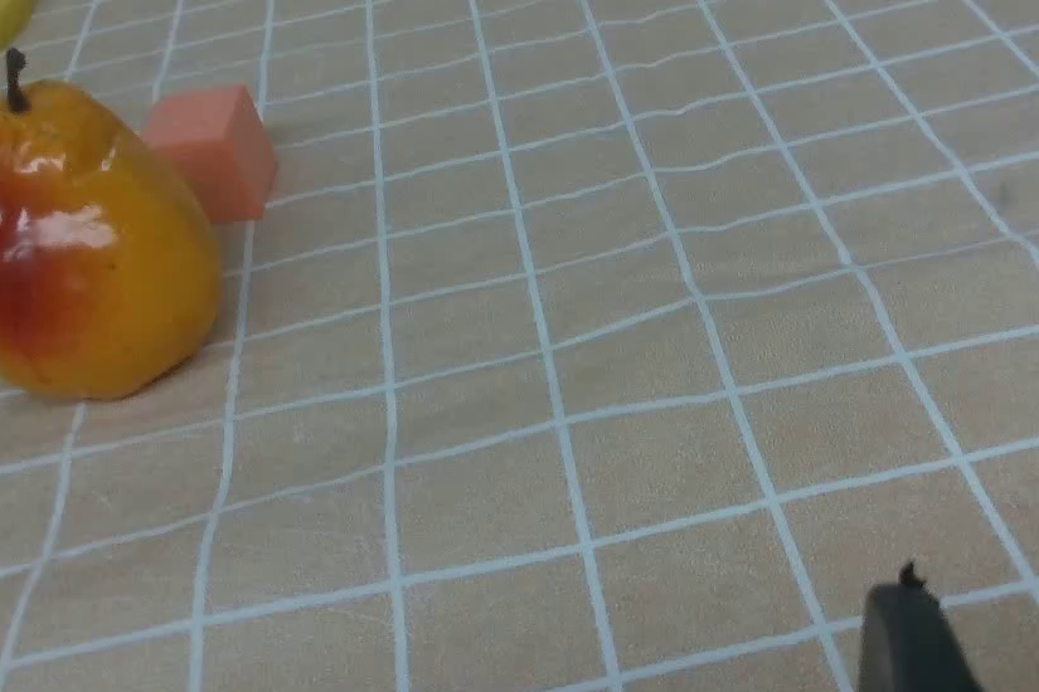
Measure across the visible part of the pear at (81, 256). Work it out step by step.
Real size ≈ 8.6 cm
Endpoints: (27, 390), (133, 133)
Size in the image = √((133 - 27)² + (390 - 133)²) = 278 px
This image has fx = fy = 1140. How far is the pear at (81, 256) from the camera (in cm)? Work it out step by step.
Distance from the camera = focal length · real size / size in the image = 1140 · 8.6 / 278 = 35.3 cm
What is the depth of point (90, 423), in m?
0.363
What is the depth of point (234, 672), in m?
0.285
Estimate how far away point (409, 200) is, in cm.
43.3
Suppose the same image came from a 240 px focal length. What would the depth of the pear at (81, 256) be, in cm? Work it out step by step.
Distance from the camera = focal length · real size / size in the image = 240 · 8.6 / 278 = 7.4 cm
